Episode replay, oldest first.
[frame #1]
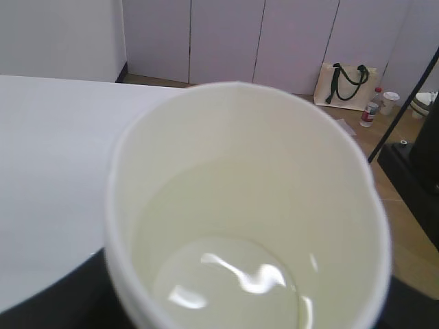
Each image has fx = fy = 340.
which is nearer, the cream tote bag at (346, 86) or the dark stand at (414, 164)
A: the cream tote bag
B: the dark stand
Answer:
B: the dark stand
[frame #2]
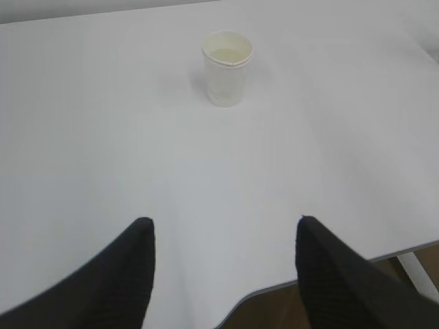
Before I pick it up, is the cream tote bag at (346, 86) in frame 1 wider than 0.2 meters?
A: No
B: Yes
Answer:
B: Yes
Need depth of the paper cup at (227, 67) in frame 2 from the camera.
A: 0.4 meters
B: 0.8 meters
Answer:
A: 0.4 meters
